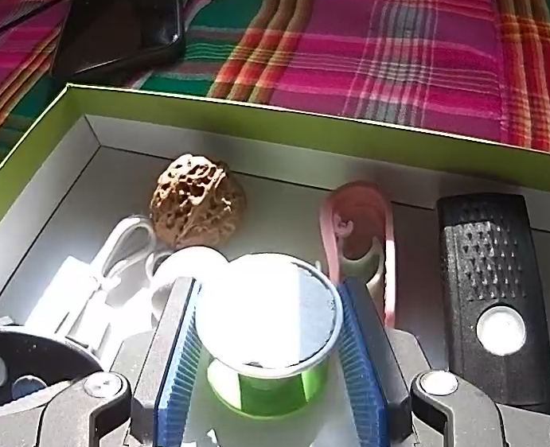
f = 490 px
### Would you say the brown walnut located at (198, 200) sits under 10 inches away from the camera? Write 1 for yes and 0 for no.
1

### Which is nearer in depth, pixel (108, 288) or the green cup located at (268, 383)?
the green cup located at (268, 383)

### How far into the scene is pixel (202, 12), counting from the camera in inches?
10.1 inches

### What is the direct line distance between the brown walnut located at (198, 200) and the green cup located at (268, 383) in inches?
2.4 inches

